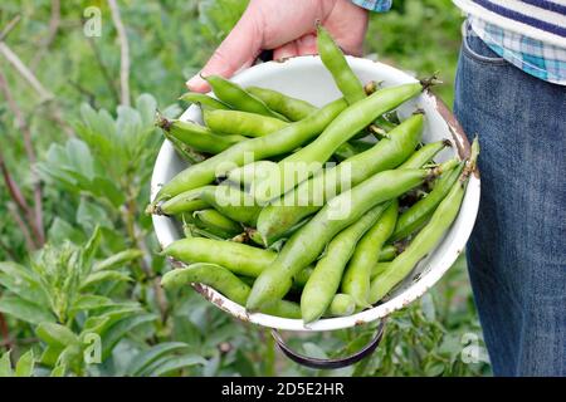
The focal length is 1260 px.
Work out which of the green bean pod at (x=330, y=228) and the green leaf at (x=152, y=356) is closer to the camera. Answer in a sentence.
Looking at the green bean pod at (x=330, y=228) and the green leaf at (x=152, y=356), what sits nearer the lens is the green bean pod.
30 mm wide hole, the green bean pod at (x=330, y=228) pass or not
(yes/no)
yes
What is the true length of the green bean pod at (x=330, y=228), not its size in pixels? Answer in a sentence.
The longest measurement of the green bean pod at (x=330, y=228) is around 173 mm.
